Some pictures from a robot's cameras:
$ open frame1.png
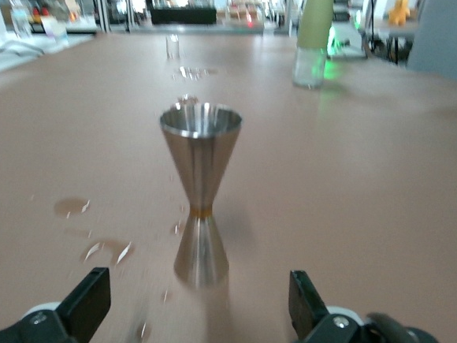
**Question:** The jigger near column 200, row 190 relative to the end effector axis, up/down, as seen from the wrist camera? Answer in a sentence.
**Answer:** Shift 48 millimeters up to line up.

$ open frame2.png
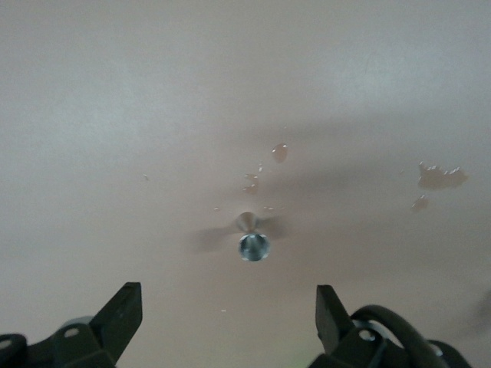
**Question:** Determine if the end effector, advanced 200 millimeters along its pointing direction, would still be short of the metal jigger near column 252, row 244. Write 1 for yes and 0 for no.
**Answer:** 1

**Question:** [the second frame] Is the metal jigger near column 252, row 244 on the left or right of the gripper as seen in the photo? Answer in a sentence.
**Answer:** I'd say right.

